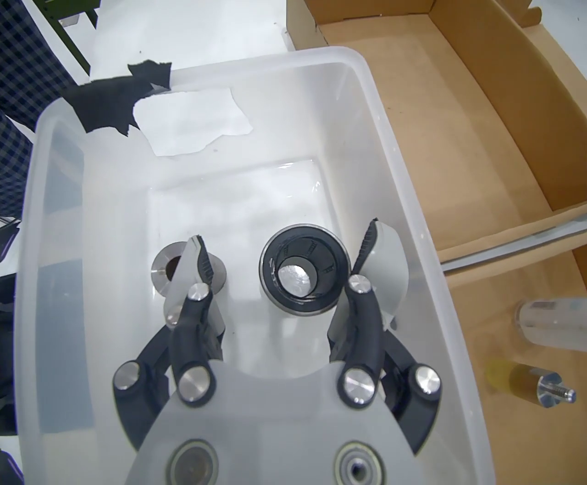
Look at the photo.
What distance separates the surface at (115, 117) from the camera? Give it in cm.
Approximately 13.6 cm
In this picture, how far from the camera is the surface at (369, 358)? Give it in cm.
Approximately 6.4 cm
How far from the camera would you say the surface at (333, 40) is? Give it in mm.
Approximately 255 mm
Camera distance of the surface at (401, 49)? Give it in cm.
Approximately 25.1 cm
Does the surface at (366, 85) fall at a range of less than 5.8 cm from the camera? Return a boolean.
False
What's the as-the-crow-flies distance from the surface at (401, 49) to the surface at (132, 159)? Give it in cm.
Approximately 32.5 cm
